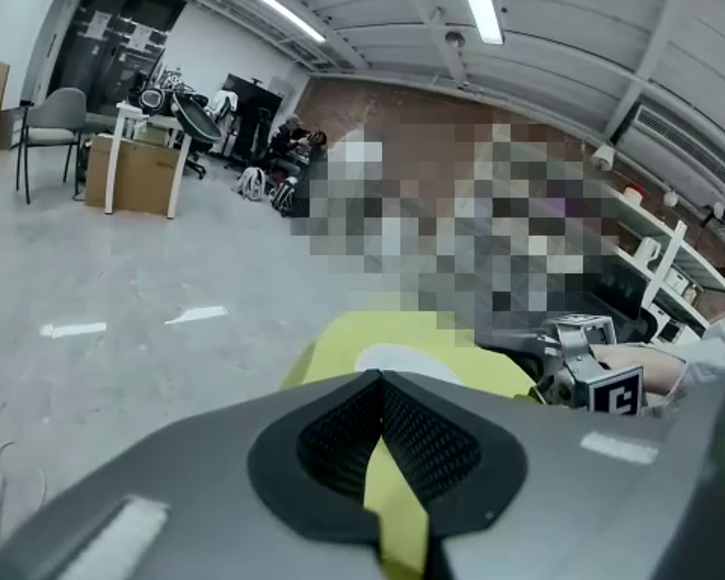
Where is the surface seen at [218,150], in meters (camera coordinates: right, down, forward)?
(-2.917, -2.676, 3.621)

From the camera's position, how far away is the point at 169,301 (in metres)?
0.934

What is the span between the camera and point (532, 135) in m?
1.864

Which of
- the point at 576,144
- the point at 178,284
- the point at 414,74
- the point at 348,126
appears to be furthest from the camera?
the point at 348,126

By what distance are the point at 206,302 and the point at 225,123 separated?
2.727m

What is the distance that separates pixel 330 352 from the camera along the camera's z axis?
29.0cm

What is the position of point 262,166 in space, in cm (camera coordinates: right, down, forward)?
(-150.7, -177.2, 292.3)

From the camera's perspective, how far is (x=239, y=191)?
260.7cm

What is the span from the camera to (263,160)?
2898mm

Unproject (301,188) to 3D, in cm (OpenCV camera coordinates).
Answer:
(-75.2, -121.4, 253.5)

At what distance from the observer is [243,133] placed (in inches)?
136.01

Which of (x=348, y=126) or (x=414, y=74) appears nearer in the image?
(x=414, y=74)

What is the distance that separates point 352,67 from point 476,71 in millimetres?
2403

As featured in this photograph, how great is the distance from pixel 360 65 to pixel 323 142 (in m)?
2.359

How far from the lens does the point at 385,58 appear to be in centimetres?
255.3

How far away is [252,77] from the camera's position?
9.954 feet

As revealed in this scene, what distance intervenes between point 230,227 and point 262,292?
91.5cm

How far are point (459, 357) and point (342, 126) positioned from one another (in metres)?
4.213

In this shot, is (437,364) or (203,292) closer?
(437,364)

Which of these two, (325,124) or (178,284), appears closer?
(178,284)

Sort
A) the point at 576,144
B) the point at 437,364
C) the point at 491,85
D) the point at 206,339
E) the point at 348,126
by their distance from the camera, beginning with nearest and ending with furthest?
the point at 437,364 < the point at 206,339 < the point at 576,144 < the point at 491,85 < the point at 348,126

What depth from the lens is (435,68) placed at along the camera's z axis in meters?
2.251

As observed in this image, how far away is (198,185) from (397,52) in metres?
3.360
